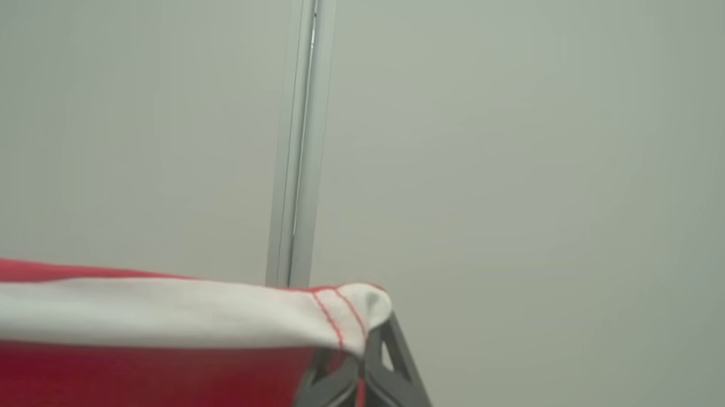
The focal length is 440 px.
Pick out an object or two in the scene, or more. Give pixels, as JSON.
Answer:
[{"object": "garment", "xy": [7, 380]}]

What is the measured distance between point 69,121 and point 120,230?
194 millimetres

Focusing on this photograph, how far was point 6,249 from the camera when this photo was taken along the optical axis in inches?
26.85

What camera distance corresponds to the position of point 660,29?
2.170 feet

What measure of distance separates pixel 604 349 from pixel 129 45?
0.87 m

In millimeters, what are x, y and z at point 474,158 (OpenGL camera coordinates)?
(167, 64, -674)

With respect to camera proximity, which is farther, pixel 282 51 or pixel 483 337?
pixel 282 51

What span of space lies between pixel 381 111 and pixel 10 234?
24.95 inches

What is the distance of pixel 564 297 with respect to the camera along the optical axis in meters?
0.64

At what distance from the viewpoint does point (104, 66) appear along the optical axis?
719 millimetres

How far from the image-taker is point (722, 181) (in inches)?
25.59

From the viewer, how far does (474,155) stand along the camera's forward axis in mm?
674

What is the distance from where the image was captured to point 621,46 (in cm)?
66.5

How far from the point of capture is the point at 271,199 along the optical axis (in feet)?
2.26

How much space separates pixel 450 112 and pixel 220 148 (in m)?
0.36

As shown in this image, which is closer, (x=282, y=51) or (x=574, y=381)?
(x=574, y=381)

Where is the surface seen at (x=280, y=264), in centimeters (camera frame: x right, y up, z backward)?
(-12.9, -9.8, -68.0)
